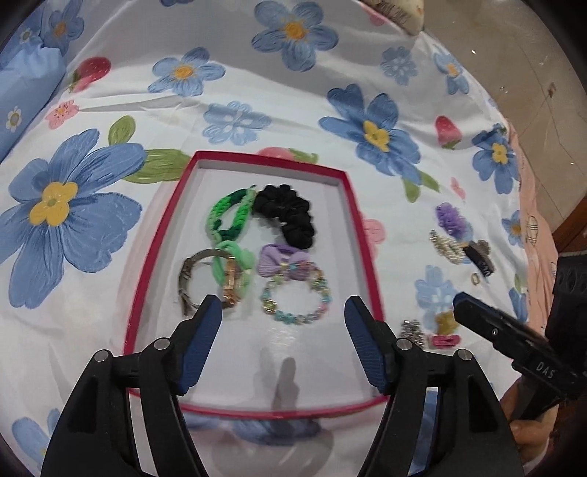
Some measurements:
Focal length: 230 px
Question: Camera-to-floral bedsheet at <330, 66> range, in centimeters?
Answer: I'd estimate 36.2 centimetres.

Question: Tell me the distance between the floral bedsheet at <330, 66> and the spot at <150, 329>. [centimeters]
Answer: Just about 53.0 centimetres.

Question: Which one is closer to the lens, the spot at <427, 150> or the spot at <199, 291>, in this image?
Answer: The spot at <199, 291> is closest.

